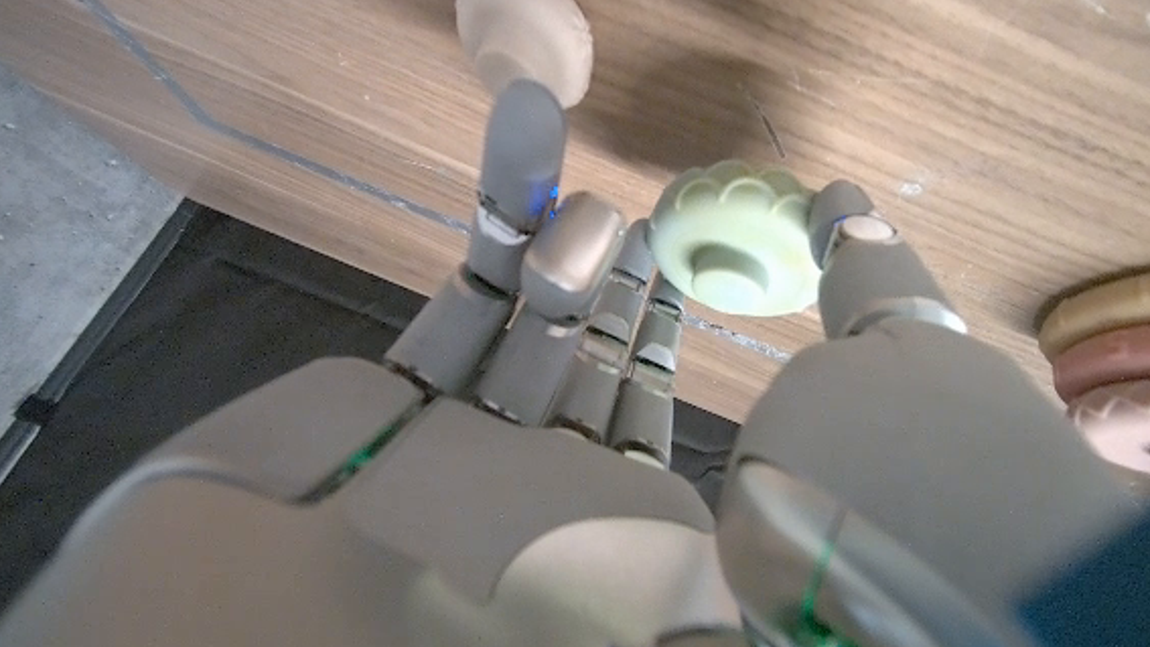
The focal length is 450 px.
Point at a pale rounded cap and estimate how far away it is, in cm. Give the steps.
Position in the image: (524, 27)
Edges: (459, 33), (589, 33)
Apparent size = 589 − 459 = 130 px
Physical size ≈ 4.5 cm
Distance from the camera = focal length × physical size ÷ apparent size = 450 × 4.5 ÷ 130 = 15.6 cm
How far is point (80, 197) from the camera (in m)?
0.476
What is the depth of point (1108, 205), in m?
0.152
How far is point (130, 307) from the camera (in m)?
0.537
